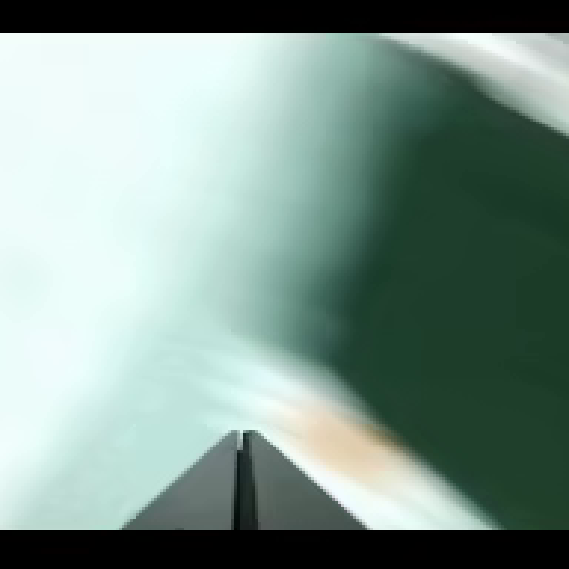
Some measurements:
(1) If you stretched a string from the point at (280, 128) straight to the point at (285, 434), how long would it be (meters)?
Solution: about 0.182 m
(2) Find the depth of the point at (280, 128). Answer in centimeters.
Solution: about 39.4 cm
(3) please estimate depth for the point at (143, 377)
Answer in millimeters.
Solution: about 440 mm
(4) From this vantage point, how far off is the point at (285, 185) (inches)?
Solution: about 15.6 in
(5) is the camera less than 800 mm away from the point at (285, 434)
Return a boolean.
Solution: true
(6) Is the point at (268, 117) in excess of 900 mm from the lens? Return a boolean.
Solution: false
